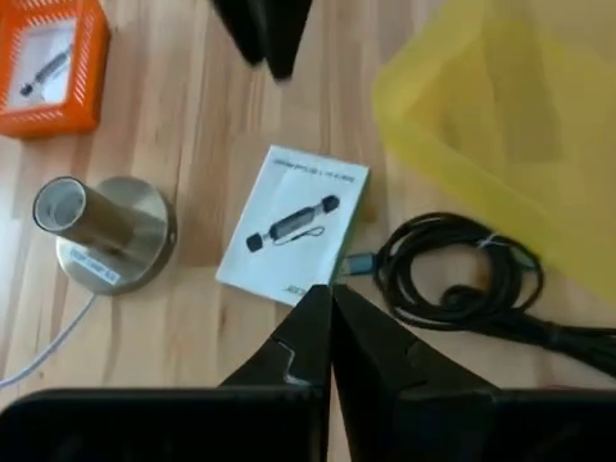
Question: Measure how far pixel (548, 259) and the silver dome at (105, 231) are from each other.
Answer: 32.1 cm

Question: is the silver dome at (105, 231) nearer to camera compared to pixel (184, 27)
Write 1 for yes and 0 for no.
Answer: 1

Question: i need the depth for pixel (209, 244)
Answer: 34.1 cm

Question: Which of pixel (78, 148) and pixel (589, 282) is at the greater distance from the camera?
Answer: pixel (78, 148)

Question: How far is pixel (556, 157) from where the picture was taken?
Answer: 32.3 cm

Question: i need the depth for pixel (499, 221)
Answer: 29.8 cm

Question: Give me the direct distance from pixel (184, 27) to pixel (209, 244).
Answer: 23.6 cm

